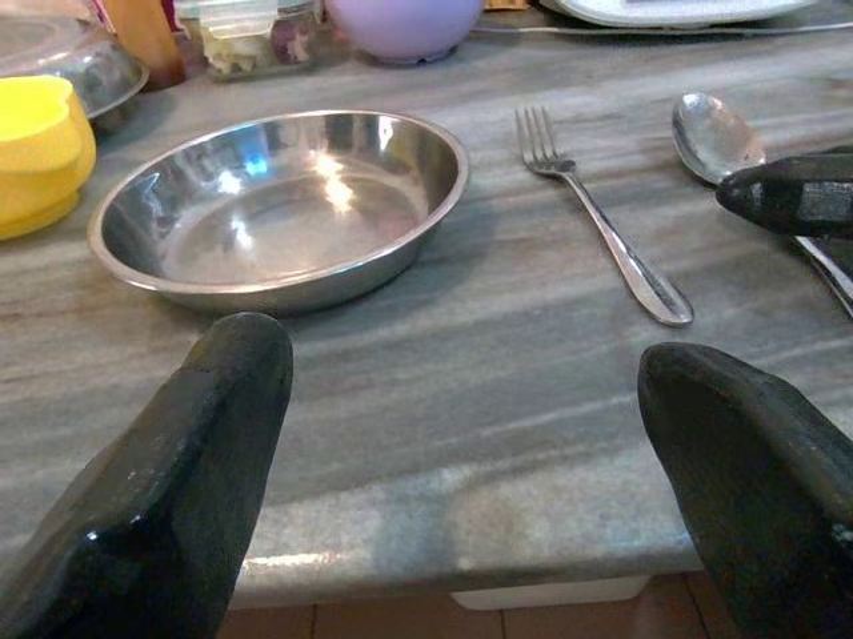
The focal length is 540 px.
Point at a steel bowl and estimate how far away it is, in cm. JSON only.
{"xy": [285, 213], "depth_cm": 27.2}
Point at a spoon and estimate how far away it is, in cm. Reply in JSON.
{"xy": [717, 145], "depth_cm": 26.4}
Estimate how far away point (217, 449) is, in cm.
6.8
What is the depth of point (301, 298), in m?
0.20
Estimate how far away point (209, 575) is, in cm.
6.7
